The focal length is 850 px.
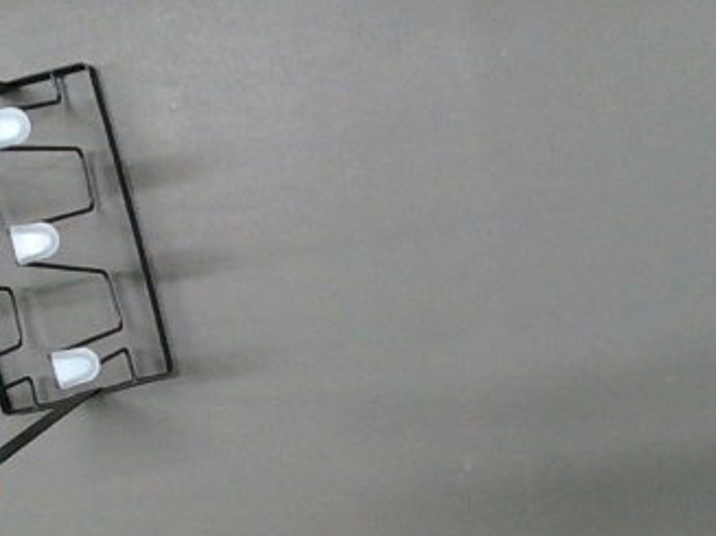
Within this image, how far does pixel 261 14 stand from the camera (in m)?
0.59

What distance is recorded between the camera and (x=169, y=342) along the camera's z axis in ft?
2.01

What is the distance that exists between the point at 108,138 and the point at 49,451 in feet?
0.78

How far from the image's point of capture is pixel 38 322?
0.61m

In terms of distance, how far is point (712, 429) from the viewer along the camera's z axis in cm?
60.7

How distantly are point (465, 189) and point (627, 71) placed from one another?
0.13 meters

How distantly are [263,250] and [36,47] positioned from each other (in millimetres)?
210

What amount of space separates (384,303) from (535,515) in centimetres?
19.4

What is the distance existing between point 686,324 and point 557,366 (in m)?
0.09

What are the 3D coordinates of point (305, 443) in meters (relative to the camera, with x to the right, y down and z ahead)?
(-0.039, 0.129, 0.617)

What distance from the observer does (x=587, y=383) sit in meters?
0.61

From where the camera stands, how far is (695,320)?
600mm

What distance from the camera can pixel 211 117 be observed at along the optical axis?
0.60 m

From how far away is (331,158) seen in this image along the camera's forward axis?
0.60 meters

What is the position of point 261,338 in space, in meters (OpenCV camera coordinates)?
(-0.070, 0.051, 0.611)

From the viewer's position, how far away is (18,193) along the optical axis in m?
0.61

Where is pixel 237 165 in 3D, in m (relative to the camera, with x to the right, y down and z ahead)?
(-0.084, -0.071, 0.600)

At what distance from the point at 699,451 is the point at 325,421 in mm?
272
